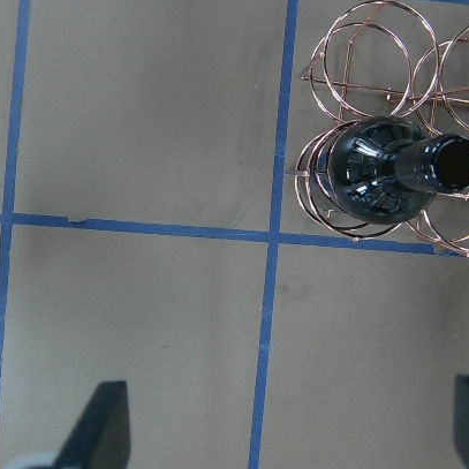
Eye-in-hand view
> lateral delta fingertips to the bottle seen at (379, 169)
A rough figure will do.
0.07 metres to the right.
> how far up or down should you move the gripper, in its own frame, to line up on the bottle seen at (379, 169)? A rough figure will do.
0.05 metres up.
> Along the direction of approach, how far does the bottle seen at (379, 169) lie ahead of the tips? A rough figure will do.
0.17 metres.
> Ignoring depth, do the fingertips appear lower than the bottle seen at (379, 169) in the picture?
Yes.
